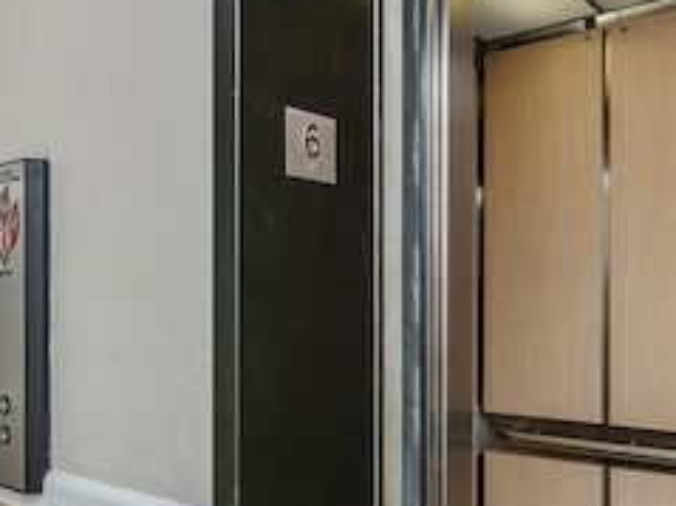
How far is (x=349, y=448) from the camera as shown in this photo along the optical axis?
1384mm

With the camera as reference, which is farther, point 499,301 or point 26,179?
point 499,301

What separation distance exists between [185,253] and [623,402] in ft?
7.53

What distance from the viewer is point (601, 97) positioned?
3203 mm

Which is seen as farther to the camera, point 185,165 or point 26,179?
point 26,179

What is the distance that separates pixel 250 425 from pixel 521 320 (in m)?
2.40

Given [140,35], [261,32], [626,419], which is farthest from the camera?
[626,419]

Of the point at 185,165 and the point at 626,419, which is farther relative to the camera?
the point at 626,419

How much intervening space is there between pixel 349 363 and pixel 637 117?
2.24 m

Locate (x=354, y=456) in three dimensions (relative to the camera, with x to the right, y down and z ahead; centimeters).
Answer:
(4, 40, 140)

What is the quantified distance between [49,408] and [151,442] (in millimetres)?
385

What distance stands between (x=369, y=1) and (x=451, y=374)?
758mm

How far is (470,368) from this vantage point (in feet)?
5.15

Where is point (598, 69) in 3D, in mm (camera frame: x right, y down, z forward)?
(1182, -809, 3229)

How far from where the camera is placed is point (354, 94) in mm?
1441

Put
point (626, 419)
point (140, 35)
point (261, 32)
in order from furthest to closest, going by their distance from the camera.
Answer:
point (626, 419) > point (140, 35) > point (261, 32)

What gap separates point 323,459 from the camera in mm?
1335

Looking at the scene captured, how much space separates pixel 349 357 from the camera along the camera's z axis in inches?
55.0

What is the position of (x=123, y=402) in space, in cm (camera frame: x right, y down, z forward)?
(-42, 31, 152)

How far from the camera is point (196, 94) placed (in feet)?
4.64

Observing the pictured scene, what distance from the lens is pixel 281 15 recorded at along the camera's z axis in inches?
51.8

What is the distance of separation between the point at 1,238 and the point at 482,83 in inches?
98.7

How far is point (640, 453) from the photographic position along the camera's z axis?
115 inches
